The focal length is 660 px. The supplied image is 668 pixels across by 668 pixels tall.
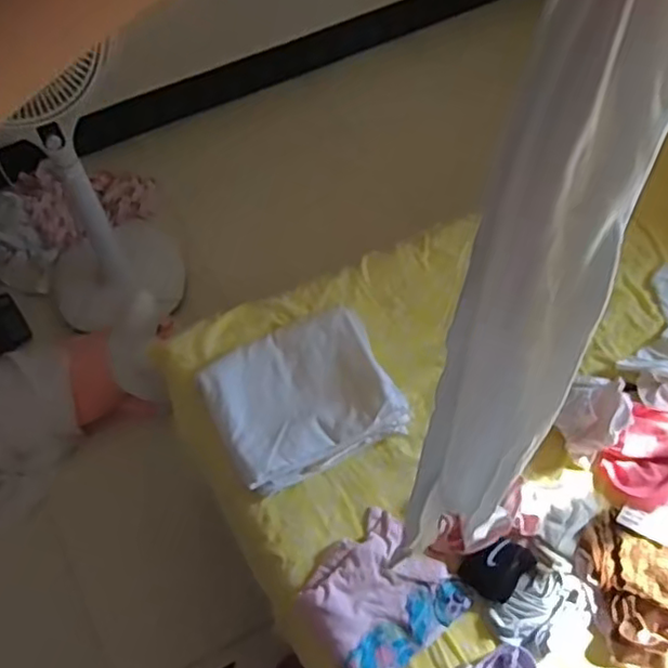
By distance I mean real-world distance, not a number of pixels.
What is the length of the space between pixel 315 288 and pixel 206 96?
1.140 m

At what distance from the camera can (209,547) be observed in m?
1.429

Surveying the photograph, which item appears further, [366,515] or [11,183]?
[11,183]

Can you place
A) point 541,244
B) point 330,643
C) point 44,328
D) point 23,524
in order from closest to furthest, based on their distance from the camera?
point 541,244
point 330,643
point 23,524
point 44,328

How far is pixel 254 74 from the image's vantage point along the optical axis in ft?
6.639

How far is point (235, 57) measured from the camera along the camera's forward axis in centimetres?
204.5

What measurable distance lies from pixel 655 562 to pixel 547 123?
85.7cm

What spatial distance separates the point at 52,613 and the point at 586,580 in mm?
1093

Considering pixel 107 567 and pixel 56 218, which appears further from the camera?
pixel 56 218

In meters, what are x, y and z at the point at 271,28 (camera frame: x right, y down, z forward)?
(-0.188, -0.858, 2.006)

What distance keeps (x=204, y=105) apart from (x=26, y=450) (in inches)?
45.00

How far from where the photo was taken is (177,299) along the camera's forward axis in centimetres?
173.0

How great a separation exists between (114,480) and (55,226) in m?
0.723

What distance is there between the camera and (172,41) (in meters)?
1.940

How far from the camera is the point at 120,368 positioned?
1.481 metres

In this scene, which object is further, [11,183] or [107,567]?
[11,183]

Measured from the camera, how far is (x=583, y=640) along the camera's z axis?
0.871 m

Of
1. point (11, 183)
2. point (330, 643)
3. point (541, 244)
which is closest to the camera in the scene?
point (541, 244)

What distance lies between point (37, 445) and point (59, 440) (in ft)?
0.157

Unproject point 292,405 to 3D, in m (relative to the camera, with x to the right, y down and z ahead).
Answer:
(-0.065, 0.118, 0.987)

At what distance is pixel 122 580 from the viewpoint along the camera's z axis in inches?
54.92

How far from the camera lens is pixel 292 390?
1.007m

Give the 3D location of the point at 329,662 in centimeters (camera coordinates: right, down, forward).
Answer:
(-0.8, 43.7, 82.1)
